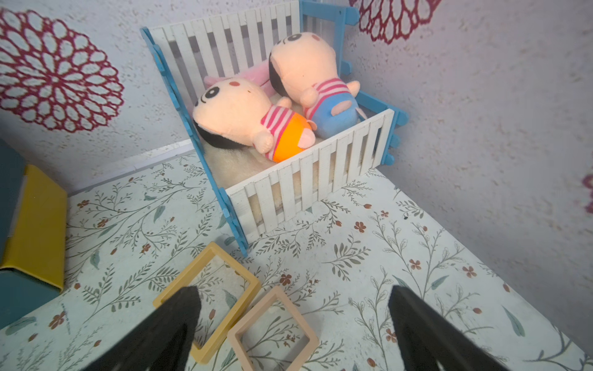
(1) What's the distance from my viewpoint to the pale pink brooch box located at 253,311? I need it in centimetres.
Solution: 22.9 centimetres, roughly.
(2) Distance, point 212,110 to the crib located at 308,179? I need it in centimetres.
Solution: My estimate is 15.4 centimetres.
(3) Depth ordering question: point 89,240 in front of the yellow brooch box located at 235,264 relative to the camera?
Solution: No
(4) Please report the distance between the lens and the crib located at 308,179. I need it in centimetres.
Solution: 29.2 centimetres or so.
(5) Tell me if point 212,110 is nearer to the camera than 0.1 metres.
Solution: No
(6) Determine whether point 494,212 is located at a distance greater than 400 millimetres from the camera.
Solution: No
